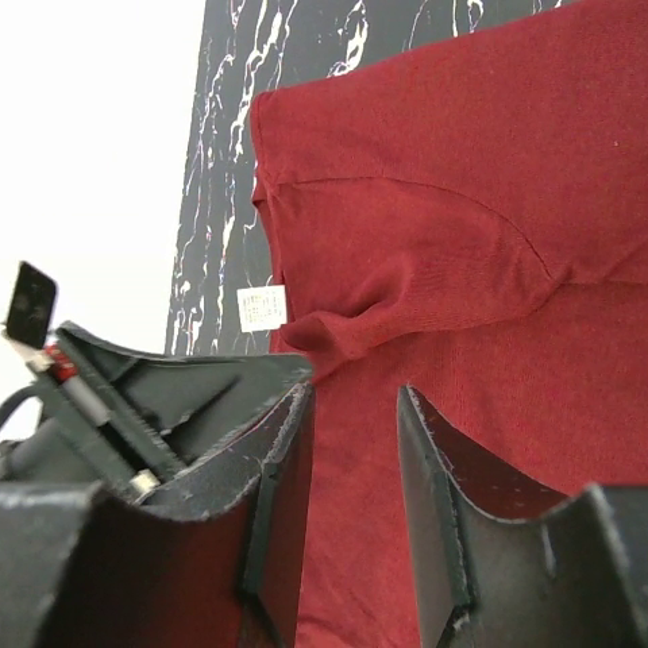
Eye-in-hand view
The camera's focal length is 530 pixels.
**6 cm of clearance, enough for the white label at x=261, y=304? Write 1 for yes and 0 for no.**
1

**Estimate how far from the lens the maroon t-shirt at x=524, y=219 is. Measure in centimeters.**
Looks like 22.5 cm.

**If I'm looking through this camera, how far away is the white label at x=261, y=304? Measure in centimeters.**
Roughly 37.5 cm.

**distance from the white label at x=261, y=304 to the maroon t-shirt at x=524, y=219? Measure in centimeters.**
About 20.8 cm apart.

